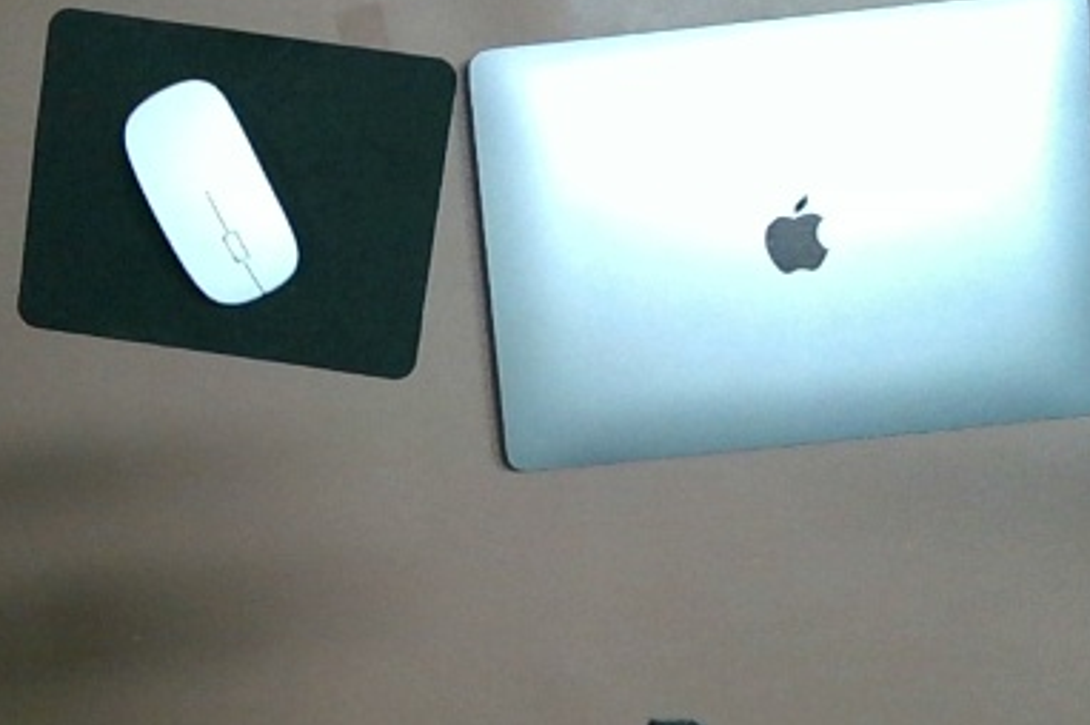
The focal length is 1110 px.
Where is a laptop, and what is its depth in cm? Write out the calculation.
Location: (817, 226)
Opposite edges: (775, 21), (817, 441)
Apparent size = √((817 − 775)² + (441 − 21)²) = 422 px
Real size ≈ 21.0 cm
Distance from the camera = focal length × real size / apparent size = 1110 × 21.0 / 422 = 55.2 cm
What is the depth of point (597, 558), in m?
0.570
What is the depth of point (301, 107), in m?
0.552
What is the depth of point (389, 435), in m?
0.567
